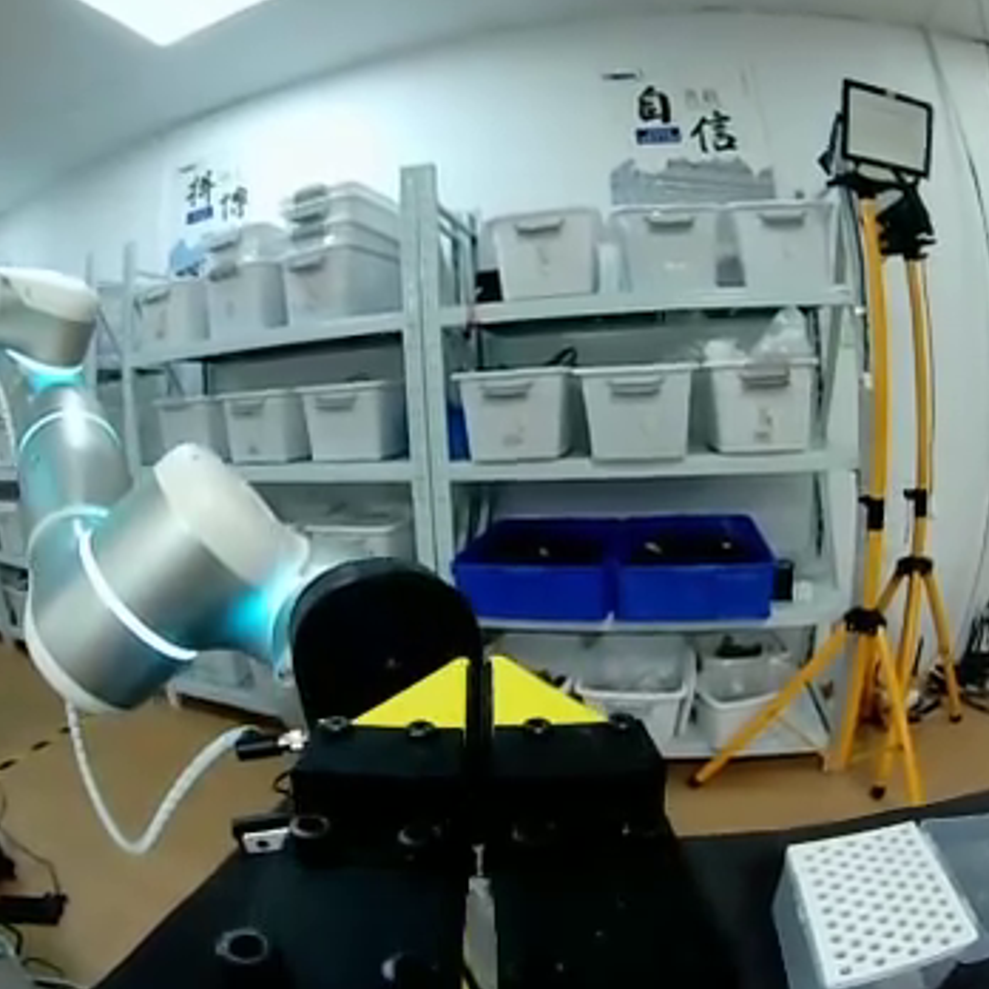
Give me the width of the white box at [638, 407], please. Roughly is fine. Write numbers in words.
twenty-five centimetres
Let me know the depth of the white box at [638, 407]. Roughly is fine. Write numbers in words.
one hundred forty centimetres
